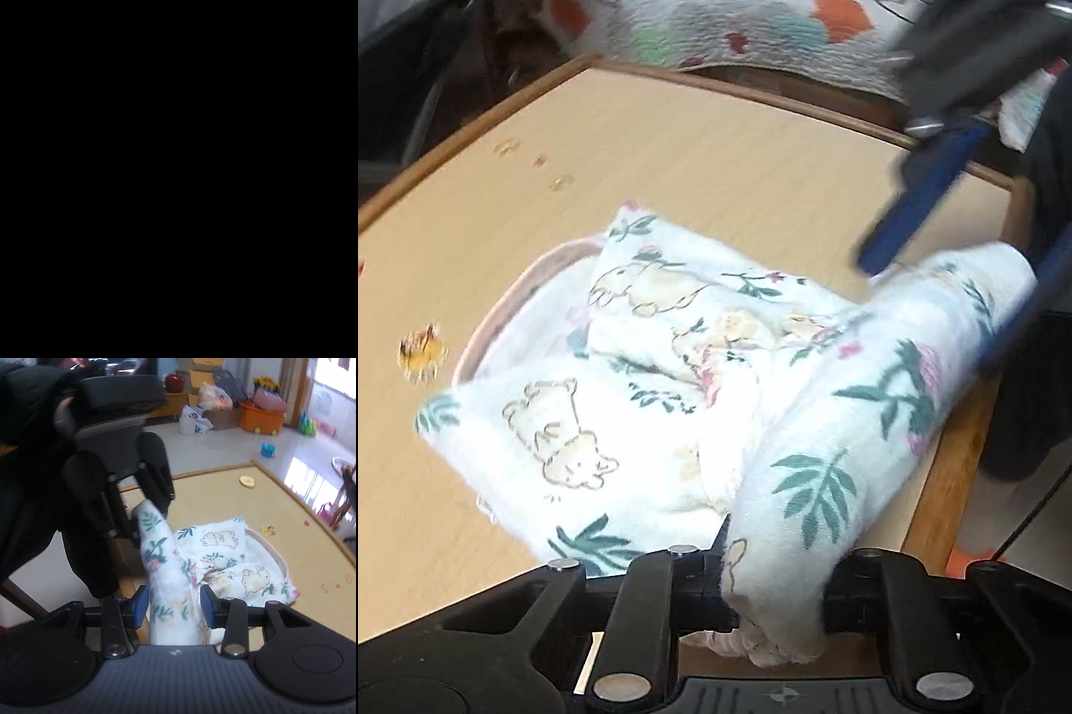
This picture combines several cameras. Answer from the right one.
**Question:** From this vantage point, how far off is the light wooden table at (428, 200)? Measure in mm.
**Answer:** 357 mm.

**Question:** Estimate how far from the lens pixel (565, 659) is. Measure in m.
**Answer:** 0.077 m.

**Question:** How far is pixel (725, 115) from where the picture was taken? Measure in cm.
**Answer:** 41.8 cm.

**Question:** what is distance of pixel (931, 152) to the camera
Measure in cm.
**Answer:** 17.2 cm.

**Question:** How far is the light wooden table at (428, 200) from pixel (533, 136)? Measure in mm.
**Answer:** 100 mm.

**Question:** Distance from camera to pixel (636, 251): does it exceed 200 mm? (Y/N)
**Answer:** Y.

